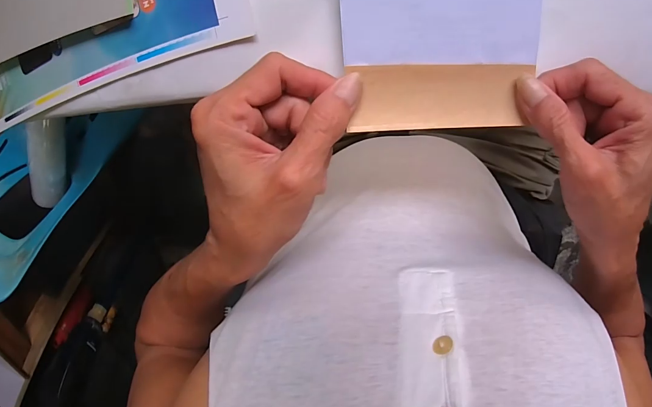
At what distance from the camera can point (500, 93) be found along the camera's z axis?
183 mm

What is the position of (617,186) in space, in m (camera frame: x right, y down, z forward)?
(0.148, -0.005, 0.149)

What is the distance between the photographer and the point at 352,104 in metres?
0.184

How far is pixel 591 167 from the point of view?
0.493 ft

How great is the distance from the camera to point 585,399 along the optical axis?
0.155 meters

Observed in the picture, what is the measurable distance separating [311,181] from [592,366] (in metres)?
0.203

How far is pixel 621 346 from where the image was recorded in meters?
0.255

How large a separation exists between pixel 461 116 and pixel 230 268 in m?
0.158

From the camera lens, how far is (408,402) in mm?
168

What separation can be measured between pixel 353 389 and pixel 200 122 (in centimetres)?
15.5

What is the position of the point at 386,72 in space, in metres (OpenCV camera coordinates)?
(0.031, -0.068, 0.185)

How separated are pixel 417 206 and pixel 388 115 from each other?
13.0cm

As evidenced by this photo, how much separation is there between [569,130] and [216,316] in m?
0.275

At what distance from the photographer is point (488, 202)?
1.144 feet

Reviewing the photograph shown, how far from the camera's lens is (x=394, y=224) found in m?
0.288

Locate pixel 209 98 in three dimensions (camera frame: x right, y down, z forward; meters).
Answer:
(-0.059, -0.051, 0.176)

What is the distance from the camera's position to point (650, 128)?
137mm
